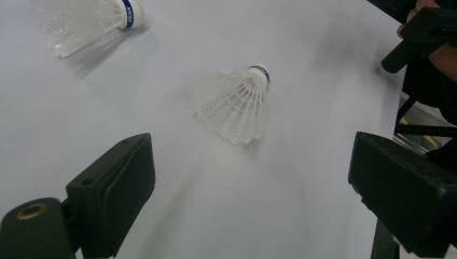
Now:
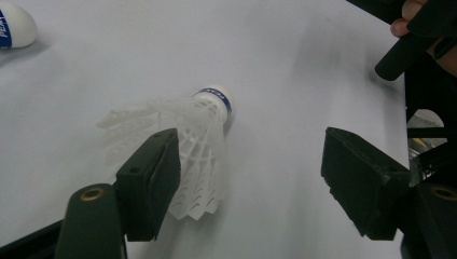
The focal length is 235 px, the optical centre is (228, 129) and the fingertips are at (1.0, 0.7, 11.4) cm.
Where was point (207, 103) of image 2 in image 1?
[256, 75]
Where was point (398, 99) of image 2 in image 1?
[395, 90]
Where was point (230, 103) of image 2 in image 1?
[269, 76]
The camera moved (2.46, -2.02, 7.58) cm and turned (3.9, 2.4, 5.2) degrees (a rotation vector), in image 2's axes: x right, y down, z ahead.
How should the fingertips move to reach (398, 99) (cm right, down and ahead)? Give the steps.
Match in image 1: (395, 90)
Lens distortion: small
With the camera's turn undone = (395, 90) rotated by (-3.9, -2.4, -5.2) degrees = (376, 93)
Parallax in x = 376 − 398 = -22 px
Pixels from centre = 376 − 228 = 148 px
Depth = (focal length × move right − pixels from centre × move ahead) / parallax = (235 × 2.46 − 148 × 7.58) / (-22) = (578.1 − 1121.84) / (-22) = -543.74 / (-22) = 24.7 cm
Right of the camera = (x − centre x) × depth / focal length = (398 − 228) × 24.7 / 235 = 17.9 cm
Down from the camera = (y − centre y) × depth / focal length = (99 − 129) × 24.7 / 235 = -3.2 cm
Offset = (right, down, depth) − fingertips = (17.9, -3.2, 24.7) − (1.0, 0.7, 11.4) = (16.9, -3.9, 13.3) cm
Would closing now pinch that exact spot? no
